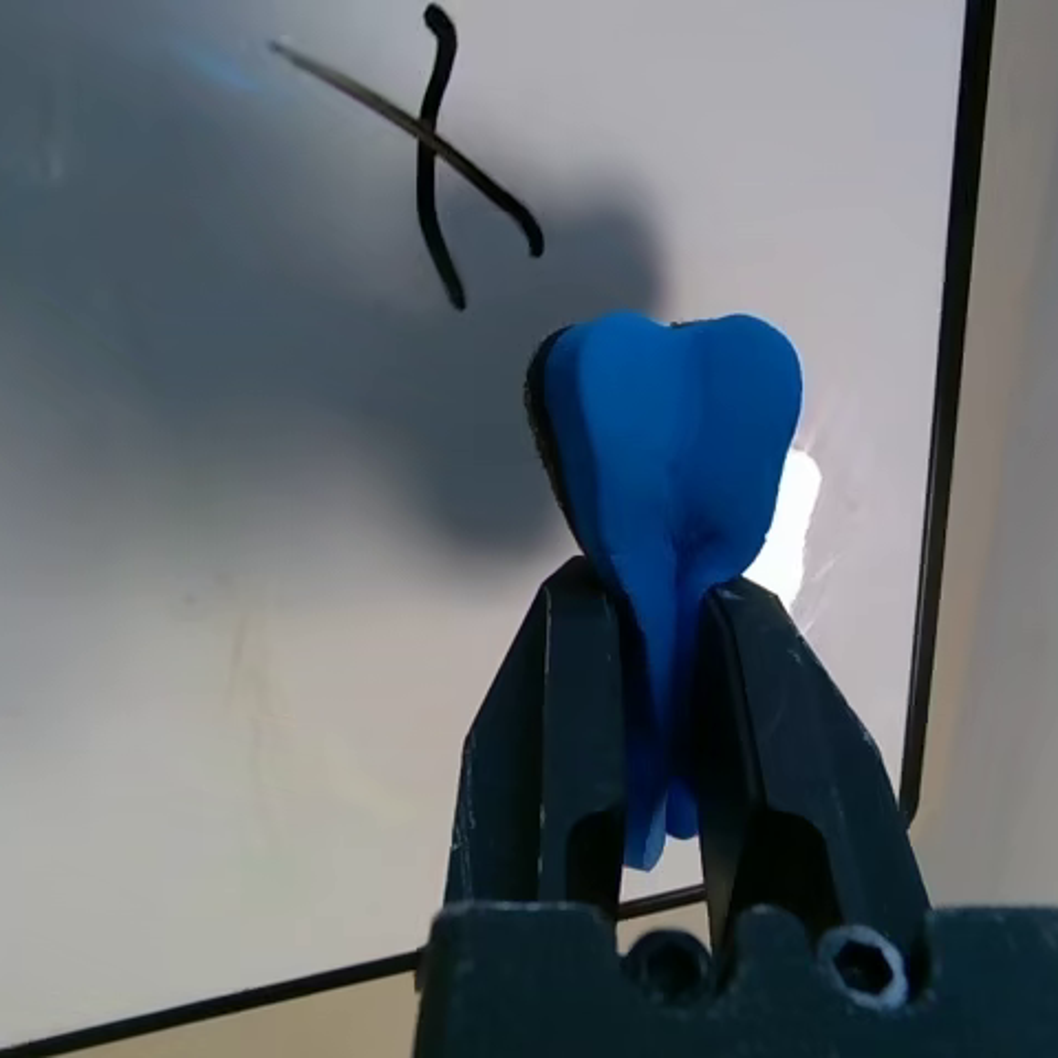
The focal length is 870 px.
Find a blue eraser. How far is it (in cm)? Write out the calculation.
Position in the image: (668, 424)
Opposite edges: (666, 327), (666, 832)
Span in pixels = 832 - 327 = 505 px
Real span ≈ 6.6 cm
Distance = focal length * real span / span in pixels = 870 * 6.6 / 505 = 11.4 cm
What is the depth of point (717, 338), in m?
0.11
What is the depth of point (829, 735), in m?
0.09
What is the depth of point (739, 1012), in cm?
5.7
